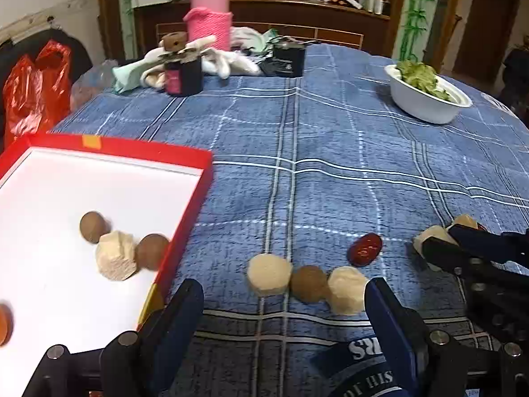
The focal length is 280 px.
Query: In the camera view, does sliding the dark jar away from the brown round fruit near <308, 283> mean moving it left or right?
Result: left
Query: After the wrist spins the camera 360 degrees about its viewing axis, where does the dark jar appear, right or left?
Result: left
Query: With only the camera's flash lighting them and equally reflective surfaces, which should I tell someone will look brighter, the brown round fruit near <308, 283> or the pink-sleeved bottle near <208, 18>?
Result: the brown round fruit
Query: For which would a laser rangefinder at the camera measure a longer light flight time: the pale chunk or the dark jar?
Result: the dark jar
